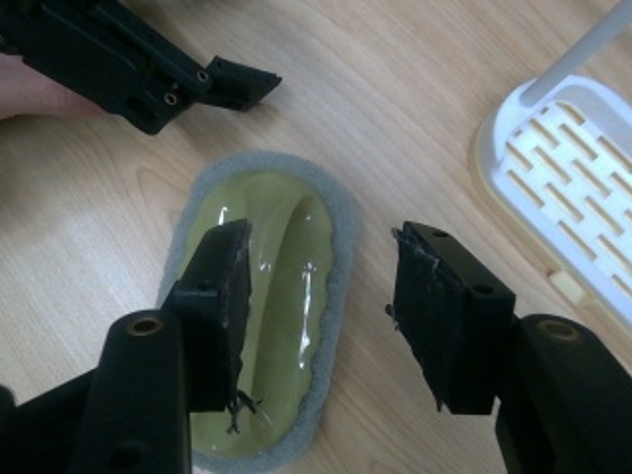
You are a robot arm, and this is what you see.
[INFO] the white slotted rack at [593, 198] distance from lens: 20.6cm
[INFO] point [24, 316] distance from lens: 19.5cm
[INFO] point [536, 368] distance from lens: 6.6cm
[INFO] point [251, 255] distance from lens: 14.7cm
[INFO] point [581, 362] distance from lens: 6.5cm
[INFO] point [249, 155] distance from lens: 19.3cm
